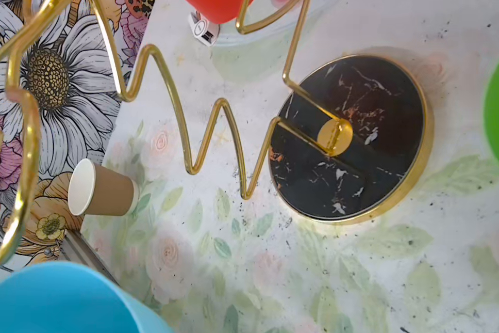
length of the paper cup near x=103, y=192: 10.7 centimeters
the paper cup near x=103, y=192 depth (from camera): 54.7 centimeters
